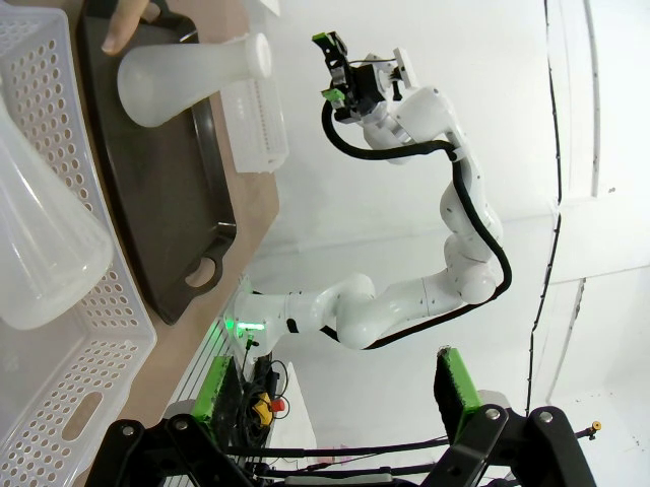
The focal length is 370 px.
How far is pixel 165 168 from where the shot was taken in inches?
18.21

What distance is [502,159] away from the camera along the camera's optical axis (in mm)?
1523

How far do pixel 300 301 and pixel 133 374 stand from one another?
757 millimetres

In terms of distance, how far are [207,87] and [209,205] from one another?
26.6 centimetres

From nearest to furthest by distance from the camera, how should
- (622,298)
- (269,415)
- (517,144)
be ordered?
(269,415)
(517,144)
(622,298)

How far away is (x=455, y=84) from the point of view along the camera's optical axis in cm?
141.4

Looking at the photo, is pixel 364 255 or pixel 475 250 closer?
pixel 475 250

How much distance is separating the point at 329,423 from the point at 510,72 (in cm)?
233.8

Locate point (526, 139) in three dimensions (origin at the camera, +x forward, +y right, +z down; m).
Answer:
(1.462, 0.924, -0.498)

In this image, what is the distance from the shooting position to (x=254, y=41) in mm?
337

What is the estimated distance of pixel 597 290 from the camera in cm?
174.0

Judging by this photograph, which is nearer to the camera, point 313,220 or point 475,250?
point 475,250

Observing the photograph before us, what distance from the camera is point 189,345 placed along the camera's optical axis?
487mm

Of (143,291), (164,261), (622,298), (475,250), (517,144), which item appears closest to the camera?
(143,291)

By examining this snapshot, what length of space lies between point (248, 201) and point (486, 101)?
1201mm

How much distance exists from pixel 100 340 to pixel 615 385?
320.7 cm

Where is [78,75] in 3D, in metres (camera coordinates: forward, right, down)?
(0.286, -0.250, -0.176)

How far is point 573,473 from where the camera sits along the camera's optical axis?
6.3cm

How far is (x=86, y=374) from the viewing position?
0.250m

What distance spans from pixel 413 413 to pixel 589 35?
2.439 meters

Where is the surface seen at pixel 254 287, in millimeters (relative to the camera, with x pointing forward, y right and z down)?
(1952, -378, 213)

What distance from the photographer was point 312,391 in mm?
2211

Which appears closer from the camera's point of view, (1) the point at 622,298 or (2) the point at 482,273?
(2) the point at 482,273
